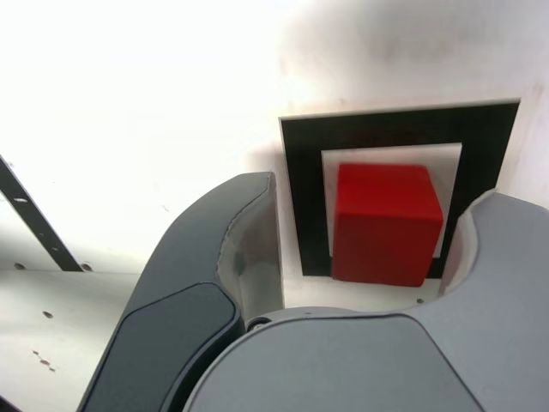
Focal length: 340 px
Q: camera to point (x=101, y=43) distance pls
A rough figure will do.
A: 15 cm
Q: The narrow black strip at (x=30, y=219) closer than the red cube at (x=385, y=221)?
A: No
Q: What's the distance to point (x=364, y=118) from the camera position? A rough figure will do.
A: 15 cm
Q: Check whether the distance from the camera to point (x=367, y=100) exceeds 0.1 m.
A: Yes
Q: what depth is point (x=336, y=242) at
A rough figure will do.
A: 14 cm
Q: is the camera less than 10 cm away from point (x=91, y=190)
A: No
